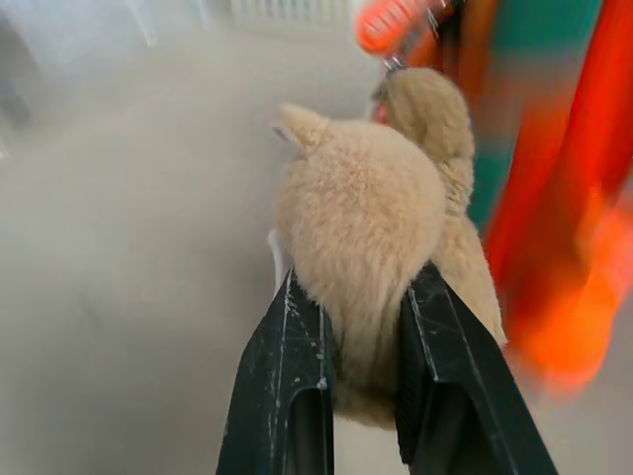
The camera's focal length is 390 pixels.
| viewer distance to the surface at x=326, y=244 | 7 centimeters |
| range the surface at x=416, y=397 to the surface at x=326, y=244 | 3 centimeters |
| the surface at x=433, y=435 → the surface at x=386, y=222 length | 4 centimeters |
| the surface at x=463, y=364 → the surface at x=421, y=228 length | 3 centimeters |
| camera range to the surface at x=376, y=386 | 7 centimeters |
